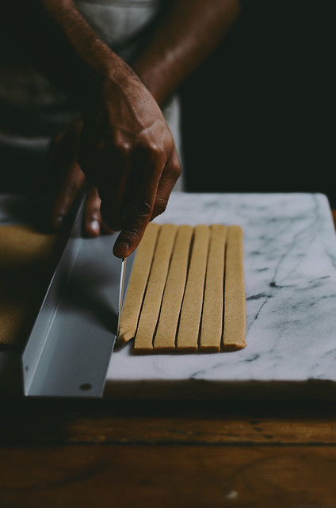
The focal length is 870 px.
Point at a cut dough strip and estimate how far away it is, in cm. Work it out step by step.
Position in the image: (154, 289)
Endpoints: (142, 351), (170, 224)
Size in the image = √((170 − 142)² + (351 − 224)²) = 130 px
Actual size ≈ 10.8 cm
Depth = focal length × actual size ÷ size in the image = 870 × 10.8 ÷ 130 = 72.3 cm
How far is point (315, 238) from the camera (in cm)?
81.1
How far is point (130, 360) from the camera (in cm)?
65.2
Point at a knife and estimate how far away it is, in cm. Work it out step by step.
Position in the image: (121, 292)
Endpoints: (117, 337), (124, 258)
Size in the image = √((124 − 117)² + (337 − 258)²) = 79 px
Actual size ≈ 6.3 cm
Depth = focal length × actual size ÷ size in the image = 870 × 6.3 ÷ 79 = 69.4 cm
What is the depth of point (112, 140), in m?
0.689
